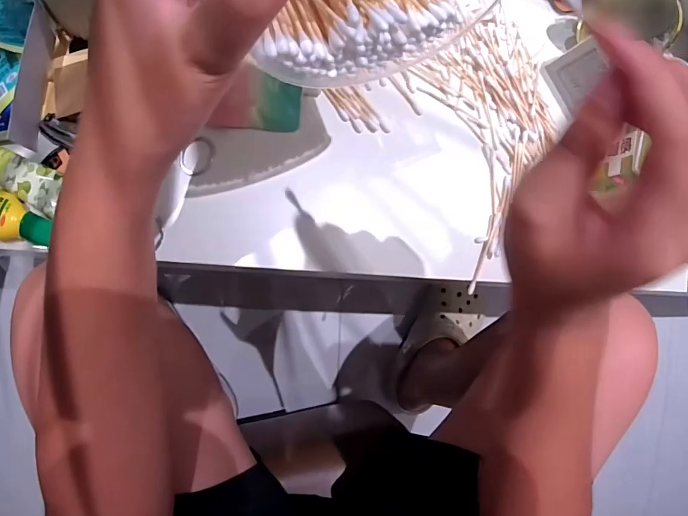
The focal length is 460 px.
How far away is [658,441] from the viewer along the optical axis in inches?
33.32

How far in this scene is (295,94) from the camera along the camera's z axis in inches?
13.00

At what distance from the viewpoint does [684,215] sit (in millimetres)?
104

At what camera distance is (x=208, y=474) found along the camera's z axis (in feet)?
0.910

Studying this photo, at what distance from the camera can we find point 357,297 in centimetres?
112.5

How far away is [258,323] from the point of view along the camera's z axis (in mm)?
676

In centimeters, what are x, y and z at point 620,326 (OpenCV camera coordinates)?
(20.1, 5.1, 29.1)

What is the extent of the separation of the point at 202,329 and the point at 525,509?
525mm

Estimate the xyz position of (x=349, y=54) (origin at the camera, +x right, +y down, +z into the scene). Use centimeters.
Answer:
(0.1, -8.6, 18.1)

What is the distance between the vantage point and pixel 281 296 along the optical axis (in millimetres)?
1112

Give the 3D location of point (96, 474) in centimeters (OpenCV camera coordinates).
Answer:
(-12.1, 10.1, 17.9)

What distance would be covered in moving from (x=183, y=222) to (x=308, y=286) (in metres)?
0.806

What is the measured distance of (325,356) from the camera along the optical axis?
0.698 metres

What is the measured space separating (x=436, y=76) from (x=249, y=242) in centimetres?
20.4

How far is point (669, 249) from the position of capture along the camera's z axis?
0.111 metres
